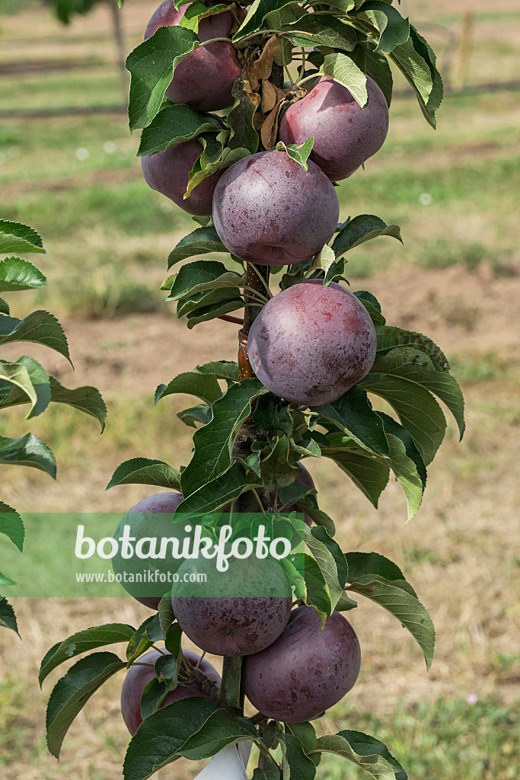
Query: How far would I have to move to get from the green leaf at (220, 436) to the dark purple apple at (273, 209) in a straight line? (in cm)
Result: 14.7cm
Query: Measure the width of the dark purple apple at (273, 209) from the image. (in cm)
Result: 7.9cm
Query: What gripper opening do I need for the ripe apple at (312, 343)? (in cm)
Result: 7.9cm
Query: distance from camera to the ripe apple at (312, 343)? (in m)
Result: 0.773m
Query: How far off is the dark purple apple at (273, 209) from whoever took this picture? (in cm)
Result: 77.6cm
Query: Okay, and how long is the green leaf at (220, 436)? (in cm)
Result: 8.7cm
